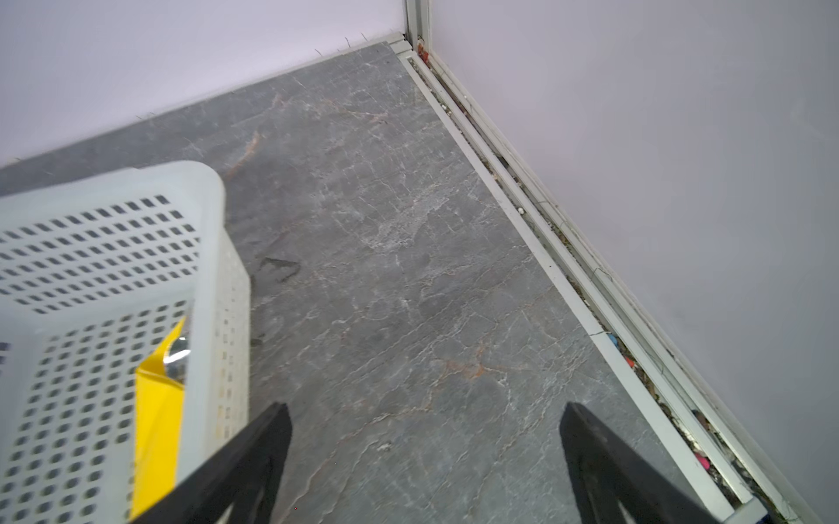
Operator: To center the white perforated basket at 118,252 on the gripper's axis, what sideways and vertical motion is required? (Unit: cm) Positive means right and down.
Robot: [-24.6, 2.1]
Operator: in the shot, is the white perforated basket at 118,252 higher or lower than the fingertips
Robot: higher
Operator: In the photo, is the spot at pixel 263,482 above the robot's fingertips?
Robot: no
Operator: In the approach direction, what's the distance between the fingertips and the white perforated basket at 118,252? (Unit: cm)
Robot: 15.5
